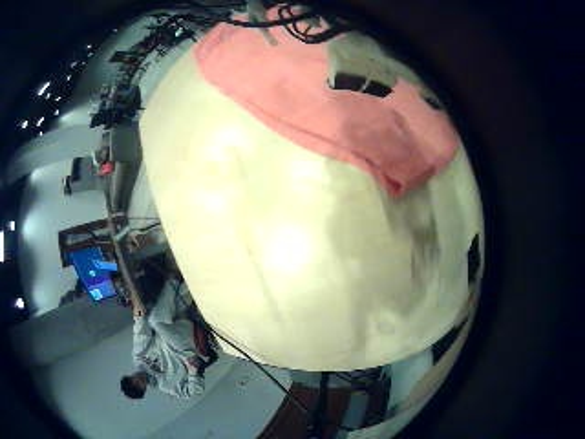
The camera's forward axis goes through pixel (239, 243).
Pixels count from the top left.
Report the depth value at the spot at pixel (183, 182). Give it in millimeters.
213mm

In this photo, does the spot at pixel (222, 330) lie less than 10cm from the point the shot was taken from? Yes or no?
No

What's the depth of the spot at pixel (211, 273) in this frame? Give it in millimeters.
230mm

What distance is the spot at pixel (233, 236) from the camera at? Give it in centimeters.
18.1cm

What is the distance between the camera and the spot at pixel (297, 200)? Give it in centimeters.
12.3cm

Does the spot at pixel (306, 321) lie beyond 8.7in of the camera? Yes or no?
No

